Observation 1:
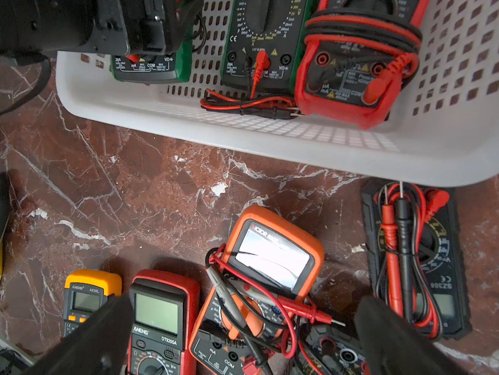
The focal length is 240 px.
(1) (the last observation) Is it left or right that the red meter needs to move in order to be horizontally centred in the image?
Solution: right
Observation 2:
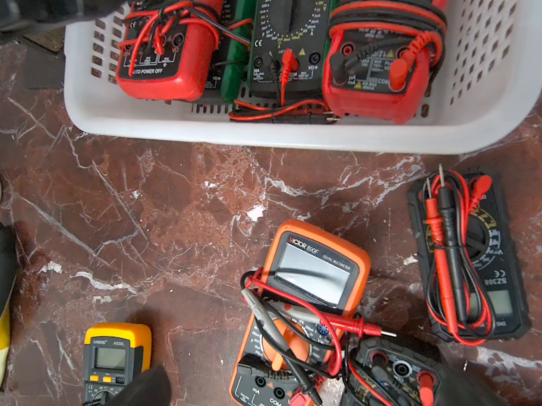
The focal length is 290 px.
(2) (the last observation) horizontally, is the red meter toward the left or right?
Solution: right
